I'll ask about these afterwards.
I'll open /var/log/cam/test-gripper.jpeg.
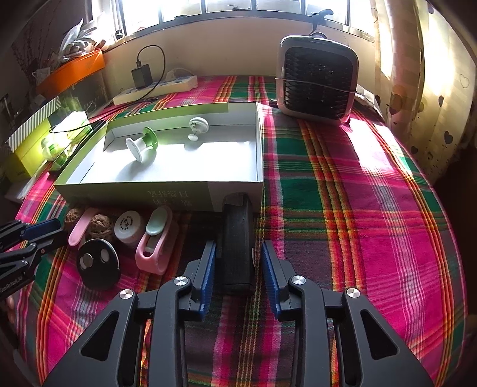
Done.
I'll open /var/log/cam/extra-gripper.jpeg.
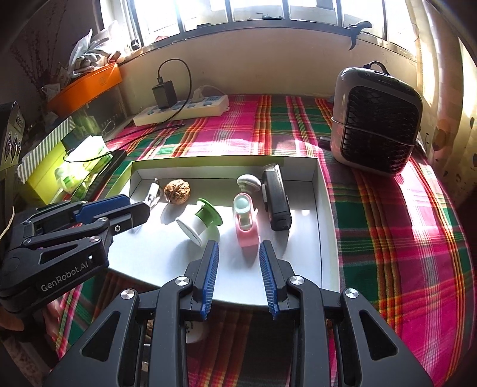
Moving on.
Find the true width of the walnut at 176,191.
I'd estimate 0.030 m.

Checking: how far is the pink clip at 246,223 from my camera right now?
0.155 m, roughly.

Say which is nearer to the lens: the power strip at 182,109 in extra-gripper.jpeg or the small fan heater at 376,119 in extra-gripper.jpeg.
The small fan heater is nearer.

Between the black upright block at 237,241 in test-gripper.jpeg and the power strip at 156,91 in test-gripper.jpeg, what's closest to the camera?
the black upright block

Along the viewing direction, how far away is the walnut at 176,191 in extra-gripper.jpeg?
Around 0.193 m.

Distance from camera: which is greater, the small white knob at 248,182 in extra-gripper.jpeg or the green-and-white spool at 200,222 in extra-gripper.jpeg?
That's the small white knob.

